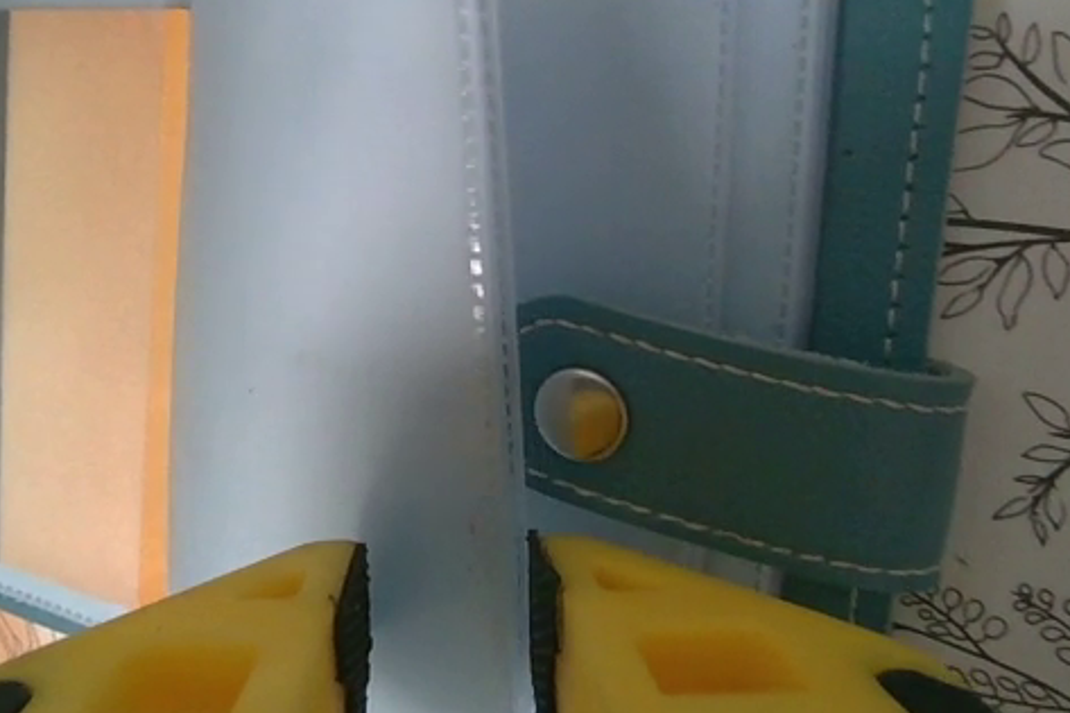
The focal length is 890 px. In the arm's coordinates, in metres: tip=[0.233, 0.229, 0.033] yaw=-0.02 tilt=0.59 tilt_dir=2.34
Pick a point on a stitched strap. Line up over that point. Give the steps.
Stitched strap: at (804, 462)
Going straight down, the gripper lands at: (447, 578)
Gap right in the image ~ 0.035 m
Gap up in the image ~ 0.014 m
Image right, in the arm's axes = (cos(yaw), sin(yaw)) = (cos(-0.02), sin(-0.02)) = (1.000, -0.020)
Image up, in the arm's axes = (-sin(yaw), cos(yaw)) = (0.020, 1.000)
Move = gap right * image right + gap up * image up = 0.035 * (1.000, -0.020) + 0.014 * (0.020, 1.000) = (0.035, 0.013) m
Target = tip + move = (0.233, 0.229) + (0.035, 0.013) = (0.268, 0.242) m
Length of the move = sqrt(0.035**2 + 0.013**2) = 0.037 m
Already lined up (within 0.02 m)? 0.037 >= 0.02, so no
